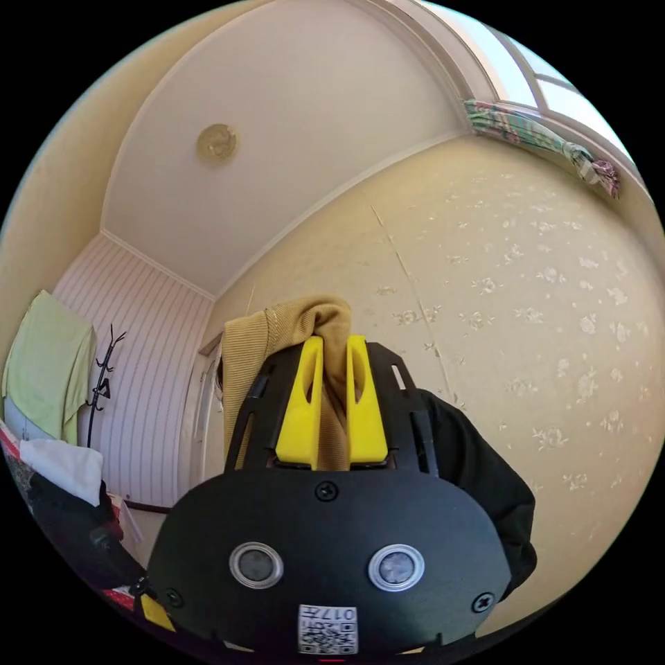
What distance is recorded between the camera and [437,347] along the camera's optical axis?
20.62 inches

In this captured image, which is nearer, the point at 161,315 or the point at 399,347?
the point at 399,347

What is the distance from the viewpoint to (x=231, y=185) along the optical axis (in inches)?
50.37

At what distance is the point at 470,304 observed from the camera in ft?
1.64

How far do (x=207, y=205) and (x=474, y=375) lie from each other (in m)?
2.40

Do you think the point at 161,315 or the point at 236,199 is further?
the point at 161,315

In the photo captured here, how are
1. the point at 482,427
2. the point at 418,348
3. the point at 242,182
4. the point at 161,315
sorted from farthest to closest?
the point at 161,315 → the point at 242,182 → the point at 418,348 → the point at 482,427

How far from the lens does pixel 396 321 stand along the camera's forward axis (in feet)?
2.12

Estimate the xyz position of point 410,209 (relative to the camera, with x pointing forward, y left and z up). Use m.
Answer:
(0.799, -0.368, 0.647)

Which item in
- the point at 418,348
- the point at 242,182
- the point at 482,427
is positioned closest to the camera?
the point at 482,427

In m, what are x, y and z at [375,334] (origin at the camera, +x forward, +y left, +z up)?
(0.682, -0.138, 0.022)

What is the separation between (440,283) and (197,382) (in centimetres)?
287.1

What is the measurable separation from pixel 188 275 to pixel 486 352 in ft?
10.72

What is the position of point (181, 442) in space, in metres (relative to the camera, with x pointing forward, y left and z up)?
(1.763, 1.888, -1.243)

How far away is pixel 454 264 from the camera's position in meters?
0.57

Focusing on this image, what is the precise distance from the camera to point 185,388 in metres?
2.09

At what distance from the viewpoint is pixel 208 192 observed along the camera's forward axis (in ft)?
4.25

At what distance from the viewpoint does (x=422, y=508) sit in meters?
0.04

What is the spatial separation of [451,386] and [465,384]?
0.130 feet

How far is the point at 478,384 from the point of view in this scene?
0.42m

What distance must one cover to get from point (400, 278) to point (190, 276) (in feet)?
9.53

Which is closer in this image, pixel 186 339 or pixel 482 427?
pixel 482 427

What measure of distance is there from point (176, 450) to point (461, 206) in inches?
130.91
